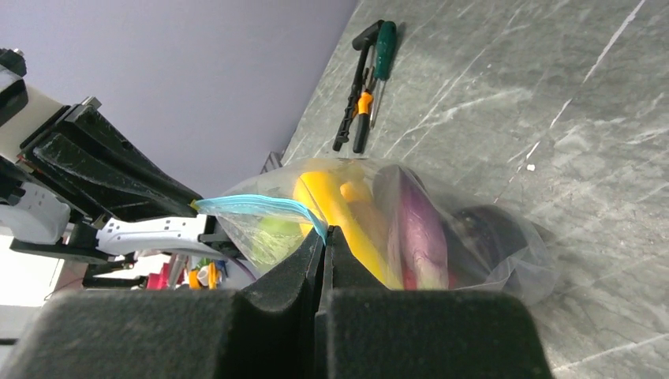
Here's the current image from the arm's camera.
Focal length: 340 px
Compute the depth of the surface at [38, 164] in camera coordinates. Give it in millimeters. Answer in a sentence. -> From the lens, the surface at [38, 164] is about 264 millimeters away.
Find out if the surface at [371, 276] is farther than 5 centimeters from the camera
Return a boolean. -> True
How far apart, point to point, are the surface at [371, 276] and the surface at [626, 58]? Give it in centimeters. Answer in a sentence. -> The straight-line distance between the surface at [371, 276] and the surface at [626, 58] is 28.3 centimeters.
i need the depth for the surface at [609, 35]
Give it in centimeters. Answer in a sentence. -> The camera is separated from the surface at [609, 35] by 26.3 centimeters.
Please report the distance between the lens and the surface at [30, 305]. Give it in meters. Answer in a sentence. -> Looking through the camera, the surface at [30, 305] is about 2.488 meters away.
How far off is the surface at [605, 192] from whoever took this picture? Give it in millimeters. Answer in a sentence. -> Seen from the camera, the surface at [605, 192] lies at a depth of 236 millimeters.
